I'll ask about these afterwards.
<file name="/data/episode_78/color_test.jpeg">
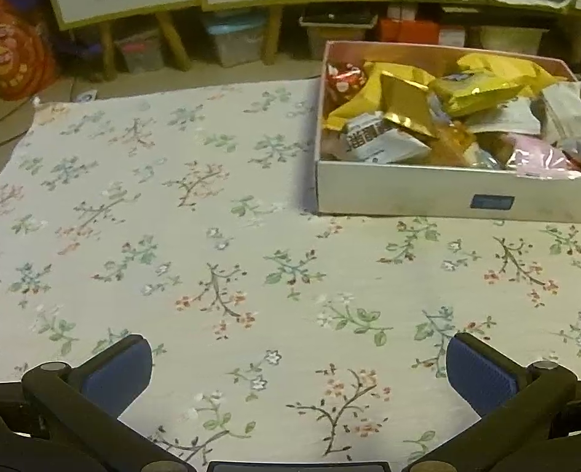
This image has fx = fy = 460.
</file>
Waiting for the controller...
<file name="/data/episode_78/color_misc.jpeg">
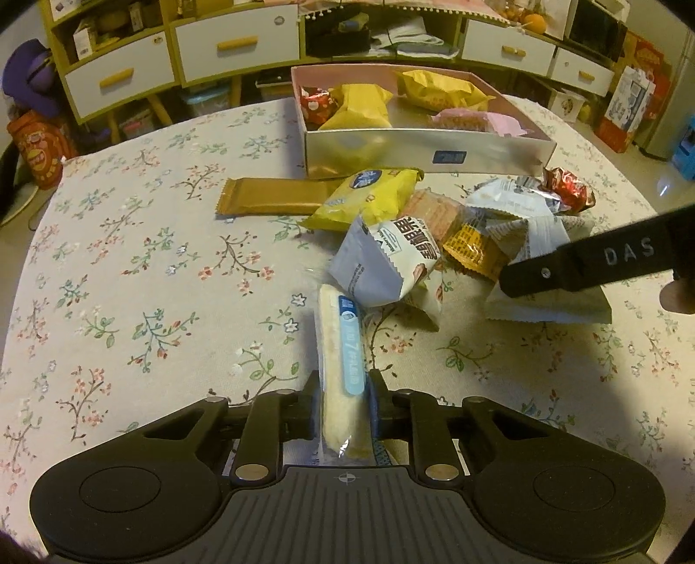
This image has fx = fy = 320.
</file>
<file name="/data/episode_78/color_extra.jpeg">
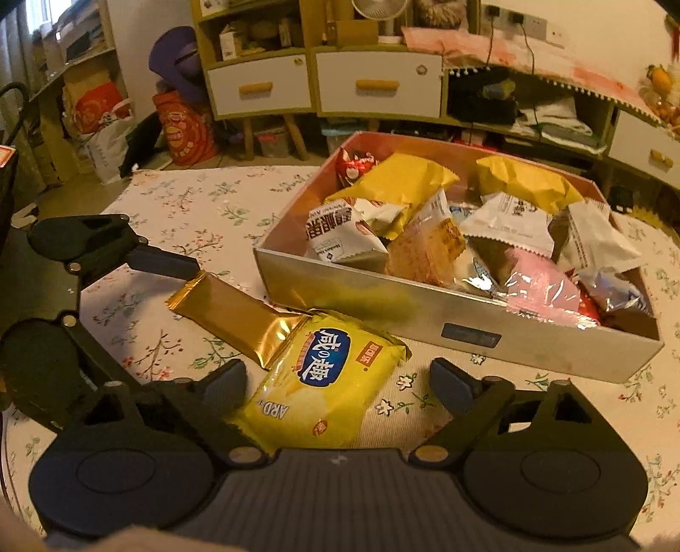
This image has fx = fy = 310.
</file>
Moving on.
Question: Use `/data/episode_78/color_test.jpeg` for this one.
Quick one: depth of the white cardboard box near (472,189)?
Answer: 11.7 inches

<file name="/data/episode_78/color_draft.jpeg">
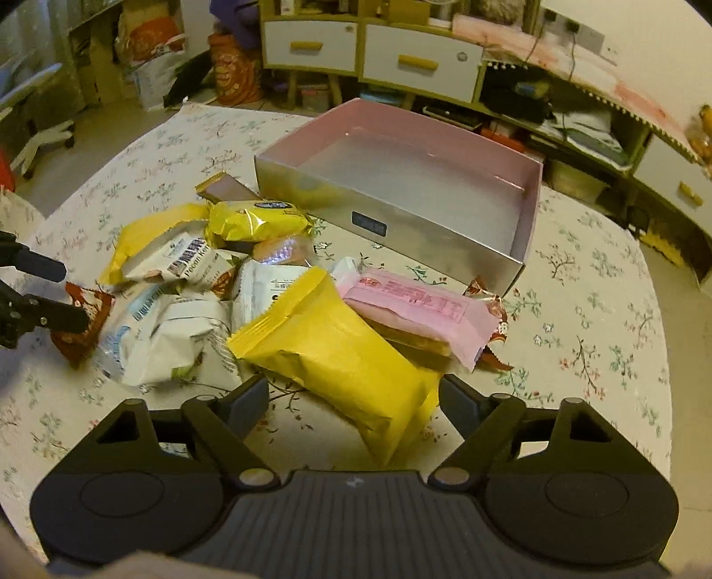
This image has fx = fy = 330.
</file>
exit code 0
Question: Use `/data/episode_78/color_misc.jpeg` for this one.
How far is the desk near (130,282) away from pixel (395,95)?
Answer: 15.1 inches

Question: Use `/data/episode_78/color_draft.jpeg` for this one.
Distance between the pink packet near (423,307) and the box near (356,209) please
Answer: 4.6 inches

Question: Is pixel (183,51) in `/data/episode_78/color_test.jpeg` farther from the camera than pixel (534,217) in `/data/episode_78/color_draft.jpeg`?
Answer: yes

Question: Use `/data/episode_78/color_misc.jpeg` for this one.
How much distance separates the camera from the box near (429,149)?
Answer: 9.8 inches

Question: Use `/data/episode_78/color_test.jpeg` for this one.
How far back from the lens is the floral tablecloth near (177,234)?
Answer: 13.2 inches

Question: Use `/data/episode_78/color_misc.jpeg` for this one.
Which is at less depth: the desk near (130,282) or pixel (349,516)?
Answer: pixel (349,516)

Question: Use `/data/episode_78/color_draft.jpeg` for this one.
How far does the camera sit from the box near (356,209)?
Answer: 10.4 inches

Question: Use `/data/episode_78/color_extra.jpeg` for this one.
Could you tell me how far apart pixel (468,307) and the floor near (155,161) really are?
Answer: 63.6 inches

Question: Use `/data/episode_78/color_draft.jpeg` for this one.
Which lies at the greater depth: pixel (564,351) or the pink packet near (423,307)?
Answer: pixel (564,351)

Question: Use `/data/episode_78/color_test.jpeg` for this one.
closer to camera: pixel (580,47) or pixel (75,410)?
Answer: pixel (75,410)

